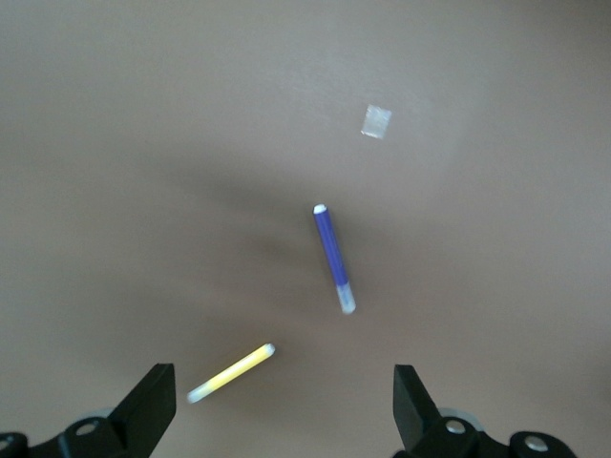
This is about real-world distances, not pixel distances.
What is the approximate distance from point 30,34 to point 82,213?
191mm

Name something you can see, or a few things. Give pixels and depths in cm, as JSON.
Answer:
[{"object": "yellow pen", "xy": [229, 373], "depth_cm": 46.9}, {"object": "purple pen", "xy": [333, 258], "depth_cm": 42.4}]

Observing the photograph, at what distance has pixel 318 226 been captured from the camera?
16.58 inches

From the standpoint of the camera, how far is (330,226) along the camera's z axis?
0.418 meters

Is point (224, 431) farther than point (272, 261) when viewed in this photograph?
Yes

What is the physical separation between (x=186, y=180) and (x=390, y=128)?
23.2 cm

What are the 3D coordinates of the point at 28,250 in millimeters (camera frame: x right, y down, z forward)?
(-340, 21, 445)

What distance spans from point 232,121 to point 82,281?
27.3cm

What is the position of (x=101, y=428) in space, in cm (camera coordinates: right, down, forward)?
(-5.8, 5.5, 10.4)

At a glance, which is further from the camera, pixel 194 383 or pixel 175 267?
pixel 194 383

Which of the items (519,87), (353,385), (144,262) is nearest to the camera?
(519,87)

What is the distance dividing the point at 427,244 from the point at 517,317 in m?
0.147

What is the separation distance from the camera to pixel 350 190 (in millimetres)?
411

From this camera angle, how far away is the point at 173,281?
0.448m

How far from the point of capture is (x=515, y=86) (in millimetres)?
377

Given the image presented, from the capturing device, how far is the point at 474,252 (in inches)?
16.67

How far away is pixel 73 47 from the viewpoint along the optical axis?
0.384 metres

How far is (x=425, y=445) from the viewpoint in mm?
97
